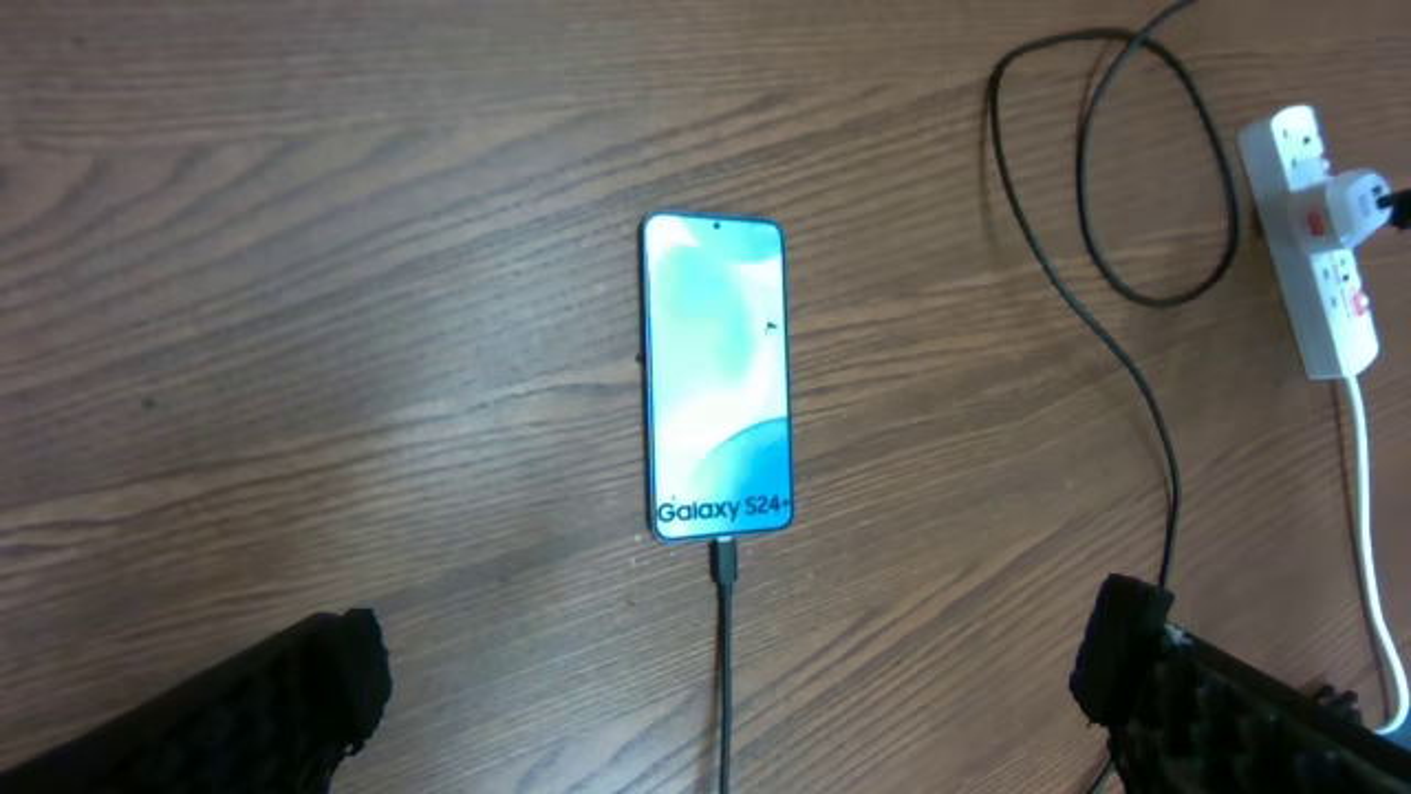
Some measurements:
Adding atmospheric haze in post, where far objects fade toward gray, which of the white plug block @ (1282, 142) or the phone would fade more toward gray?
The white plug block.
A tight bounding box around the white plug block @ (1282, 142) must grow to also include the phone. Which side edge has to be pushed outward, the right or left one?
Left.
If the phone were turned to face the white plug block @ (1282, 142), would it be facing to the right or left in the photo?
Right.
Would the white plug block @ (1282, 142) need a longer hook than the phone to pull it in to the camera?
Yes.
